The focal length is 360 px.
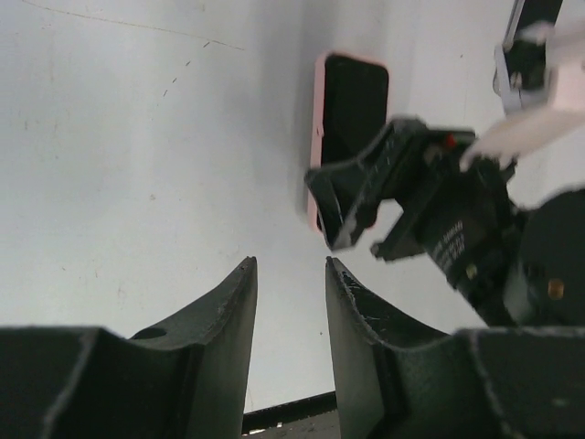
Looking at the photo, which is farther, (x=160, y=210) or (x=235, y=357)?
(x=160, y=210)

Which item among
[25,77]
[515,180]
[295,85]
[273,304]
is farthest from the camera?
[515,180]

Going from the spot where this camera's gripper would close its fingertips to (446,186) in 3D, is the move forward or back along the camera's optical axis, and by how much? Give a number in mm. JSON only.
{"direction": "forward", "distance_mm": 45}

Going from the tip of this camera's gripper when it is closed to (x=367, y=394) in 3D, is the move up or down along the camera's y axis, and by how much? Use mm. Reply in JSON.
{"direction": "down", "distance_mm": 17}

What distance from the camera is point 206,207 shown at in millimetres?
274

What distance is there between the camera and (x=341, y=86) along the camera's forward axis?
29.4 centimetres

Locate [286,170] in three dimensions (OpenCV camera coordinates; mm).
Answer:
(-6, -39, 302)

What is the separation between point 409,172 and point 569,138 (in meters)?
0.46

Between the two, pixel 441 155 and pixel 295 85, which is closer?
pixel 441 155

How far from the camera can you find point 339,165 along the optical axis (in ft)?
0.81

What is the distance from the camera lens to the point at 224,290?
0.11 meters

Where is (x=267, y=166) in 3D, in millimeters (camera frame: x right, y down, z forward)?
(-22, -41, 293)

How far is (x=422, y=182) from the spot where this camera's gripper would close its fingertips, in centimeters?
10.0

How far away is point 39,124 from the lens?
0.709 feet

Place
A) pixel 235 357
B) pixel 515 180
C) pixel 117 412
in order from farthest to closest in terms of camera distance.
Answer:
1. pixel 515 180
2. pixel 235 357
3. pixel 117 412

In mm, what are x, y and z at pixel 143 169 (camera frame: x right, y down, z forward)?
(-104, -33, 248)

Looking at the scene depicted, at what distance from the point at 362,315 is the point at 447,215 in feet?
0.46

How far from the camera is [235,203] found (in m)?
0.28

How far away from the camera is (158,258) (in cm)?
26.4

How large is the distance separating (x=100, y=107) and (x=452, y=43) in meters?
0.34

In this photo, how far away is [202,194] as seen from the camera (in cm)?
27.1

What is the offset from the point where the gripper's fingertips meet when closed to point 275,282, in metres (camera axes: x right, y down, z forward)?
(-0.014, 0.039, 0.167)

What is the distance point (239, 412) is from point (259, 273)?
20.1cm

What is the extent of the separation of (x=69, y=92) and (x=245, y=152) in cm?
11.9

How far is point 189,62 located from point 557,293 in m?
0.25

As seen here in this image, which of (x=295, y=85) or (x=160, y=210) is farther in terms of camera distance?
(x=295, y=85)

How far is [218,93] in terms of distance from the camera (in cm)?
26.4
